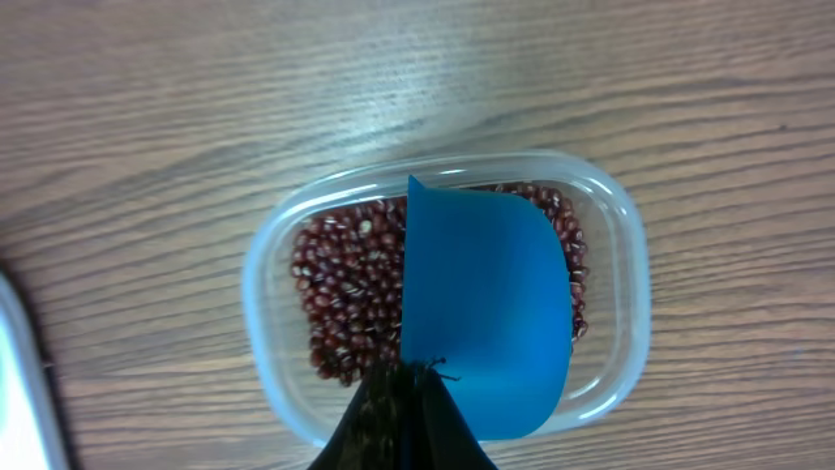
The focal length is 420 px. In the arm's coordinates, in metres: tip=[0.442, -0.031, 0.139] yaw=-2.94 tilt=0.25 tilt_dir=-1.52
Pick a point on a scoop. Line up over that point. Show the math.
Scoop: at (485, 281)
Spot straight below the gripper: (406, 266)
Offset right in the picture: about 0.019 m
Offset up in the picture: about 0.019 m (measured in the arm's xy plane; from this camera angle, the point appears below the landing spot)
Picture right, in the arm's axes = (cos(yaw), sin(yaw)) = (cos(-2.94), sin(-2.94)) = (-0.980, -0.200)
Picture up, in the arm's axes = (-sin(yaw), cos(yaw)) = (0.200, -0.980)
Move = offset right * picture right + offset up * picture up = 0.019 * (-0.980, -0.200) + 0.019 * (0.200, -0.980) = (-0.015, -0.022) m
New position = tip + move = (0.442, -0.031) + (-0.015, -0.022) = (0.427, -0.053) m
Length of the move = sqrt((-0.015)^2 + (-0.022)^2) = 0.027 m
Lined up before the move (within 0.02 m)? 0.027 >= 0.02, so no
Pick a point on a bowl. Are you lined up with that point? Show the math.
Bowl: at (581, 182)
Spot straight below the gripper: (406, 266)
Offset right in the picture: about 0.066 m
Offset up in the picture: about 0.042 m
Picture right, in the arm's axes = (cos(yaw), sin(yaw)) = (cos(-2.94), sin(-2.94)) = (-0.980, -0.200)
Picture up, in the arm's axes = (-sin(yaw), cos(yaw)) = (0.200, -0.980)
Move = offset right * picture right + offset up * picture up = 0.066 * (-0.980, -0.200) + 0.042 * (0.200, -0.980) = (-0.056, -0.054) m
New position = tip + move = (0.442, -0.031) + (-0.056, -0.054) = (0.386, -0.085) m
Length of the move = sqrt((-0.056)^2 + (-0.054)^2) = 0.078 m
Lined up (within 0.02 m)? 0.078 >= 0.02, so no
